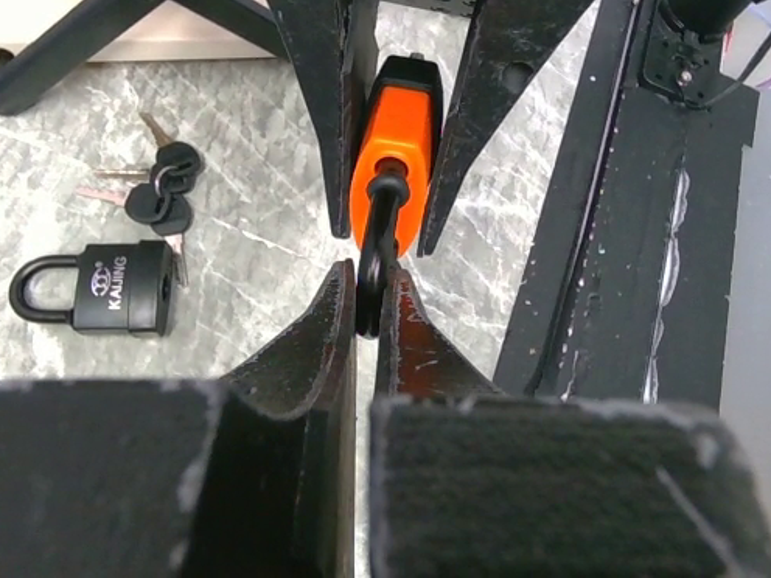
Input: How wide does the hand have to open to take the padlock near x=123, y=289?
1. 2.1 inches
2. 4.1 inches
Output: 1
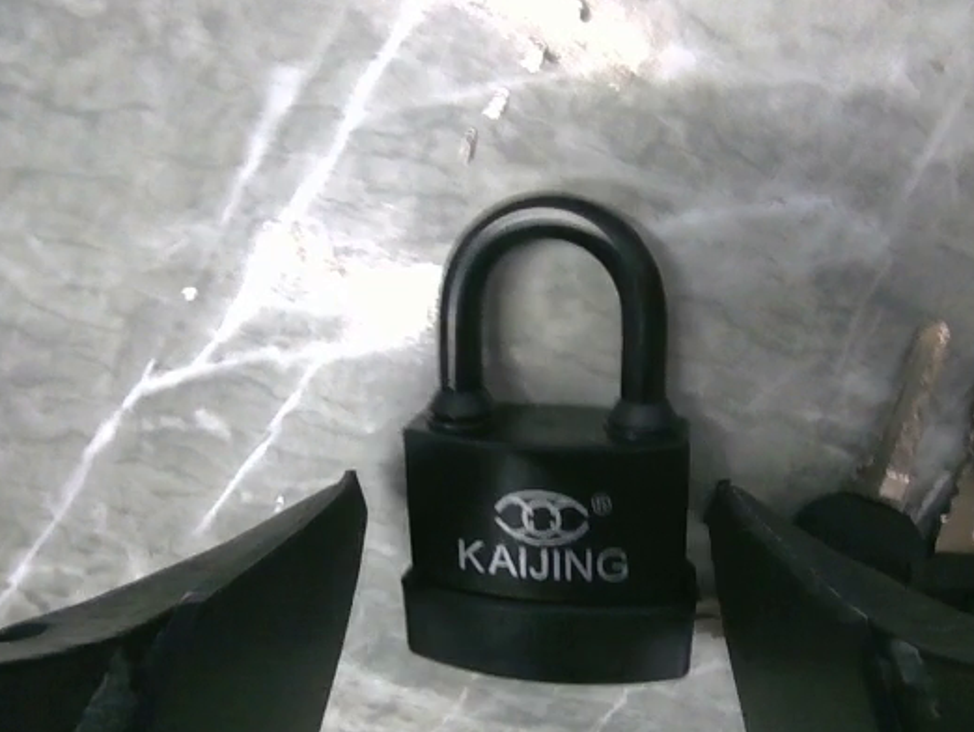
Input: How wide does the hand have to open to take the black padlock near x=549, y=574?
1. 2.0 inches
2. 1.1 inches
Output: 1
